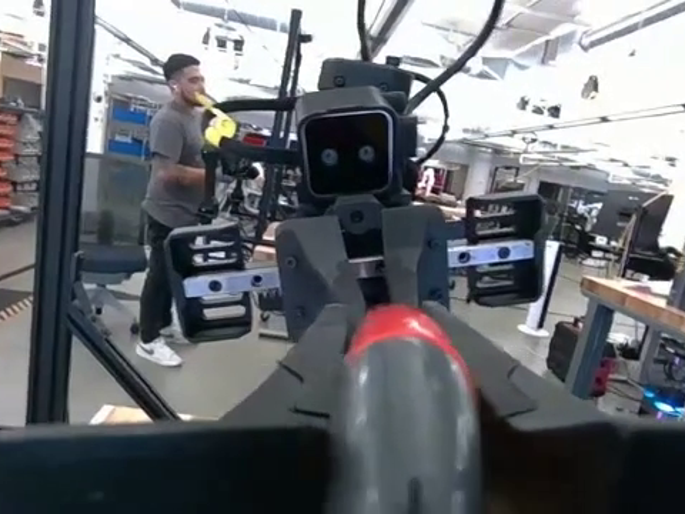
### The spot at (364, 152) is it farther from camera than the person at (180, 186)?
no

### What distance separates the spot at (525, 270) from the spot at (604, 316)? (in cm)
167.2 cm

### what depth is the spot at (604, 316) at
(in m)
1.640 m

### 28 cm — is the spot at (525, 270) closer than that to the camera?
yes

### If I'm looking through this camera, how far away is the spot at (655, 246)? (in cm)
341.5 cm

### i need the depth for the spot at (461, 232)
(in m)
0.210 m

